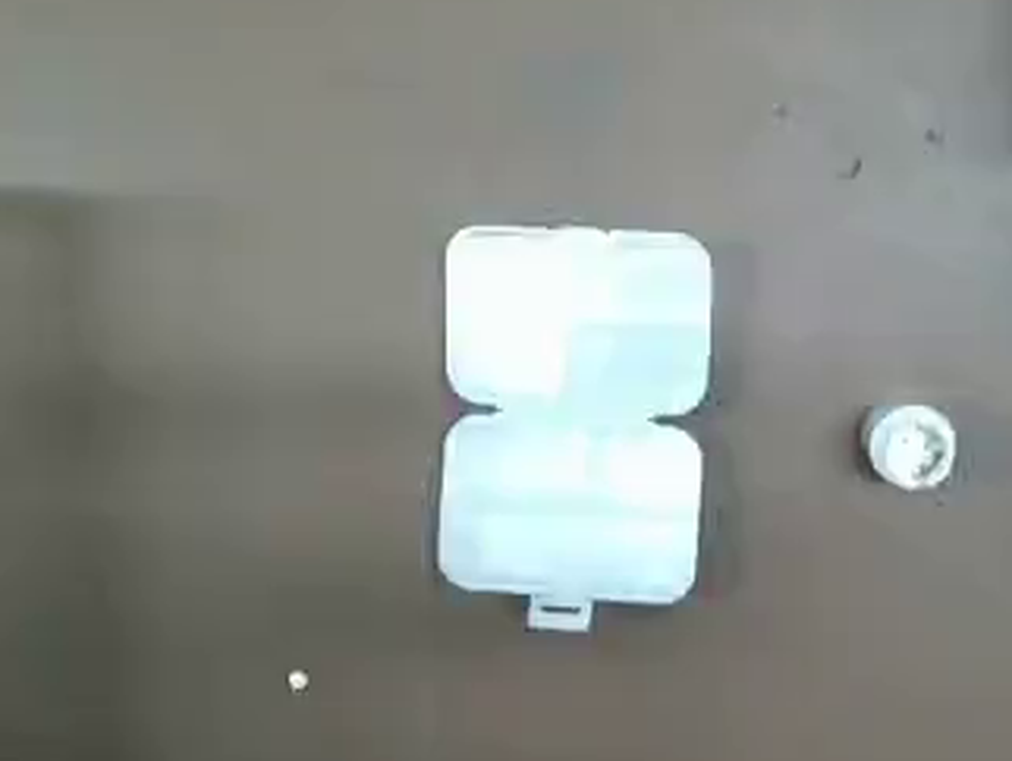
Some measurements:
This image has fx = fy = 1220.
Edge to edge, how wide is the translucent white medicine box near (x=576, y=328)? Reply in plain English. The span of the translucent white medicine box near (x=576, y=328) from edge to edge is 0.097 meters.
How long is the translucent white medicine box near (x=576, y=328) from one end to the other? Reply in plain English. The object referred to as the translucent white medicine box near (x=576, y=328) is roughly 0.165 meters long.
